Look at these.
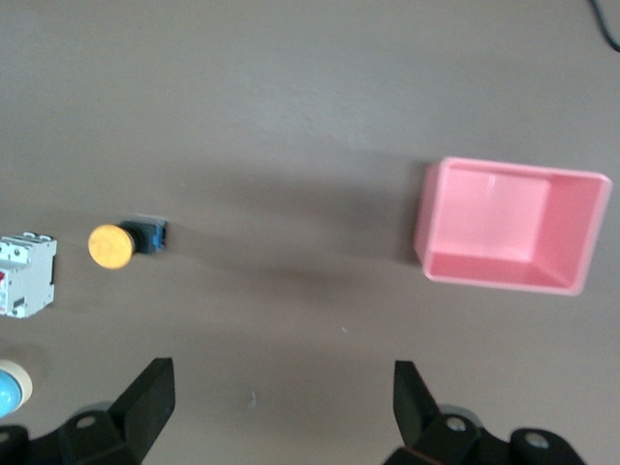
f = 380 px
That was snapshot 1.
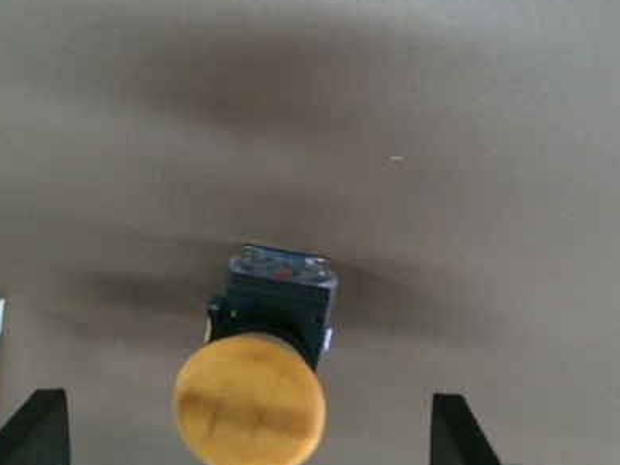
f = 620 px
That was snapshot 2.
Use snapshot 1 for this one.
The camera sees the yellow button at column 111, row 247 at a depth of 33 cm.
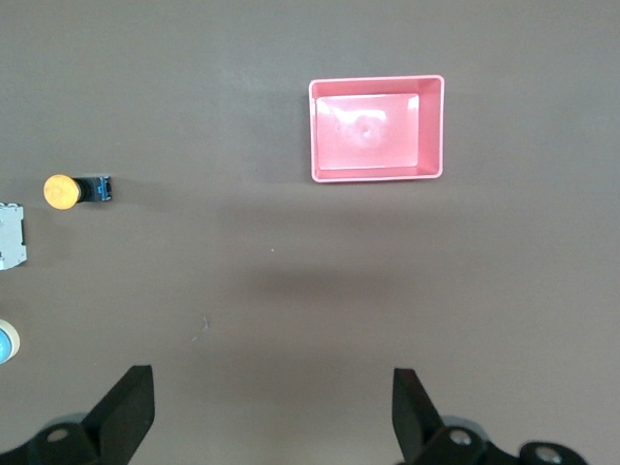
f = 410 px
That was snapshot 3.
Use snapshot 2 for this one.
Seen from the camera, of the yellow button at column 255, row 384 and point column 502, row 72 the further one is point column 502, row 72.
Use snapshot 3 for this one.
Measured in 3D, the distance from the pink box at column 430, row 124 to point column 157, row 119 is 33 cm.
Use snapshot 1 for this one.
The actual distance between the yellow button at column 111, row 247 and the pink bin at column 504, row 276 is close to 37 cm.
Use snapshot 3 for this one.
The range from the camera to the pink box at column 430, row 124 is 47 cm.
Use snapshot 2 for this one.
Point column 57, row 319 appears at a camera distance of 24 cm.
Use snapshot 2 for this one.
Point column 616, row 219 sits 22 cm from the camera.
